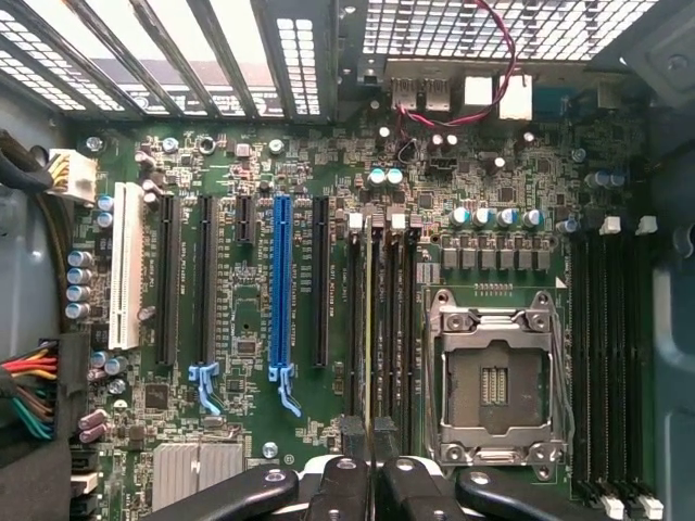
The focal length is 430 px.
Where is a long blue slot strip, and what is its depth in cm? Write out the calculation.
Position in the image: (280, 369)
Endpoints: (276, 195), (284, 406)
Size in pixels = sqrt((284 - 276)^2 + (406 - 195)^2) = 211 px
Physical size ≈ 10.9 cm
Depth = focal length * physical size / size in pixels = 430 * 10.9 / 211 = 22.2 cm
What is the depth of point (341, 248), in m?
0.237
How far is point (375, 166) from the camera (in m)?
0.239
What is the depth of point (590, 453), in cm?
23.3
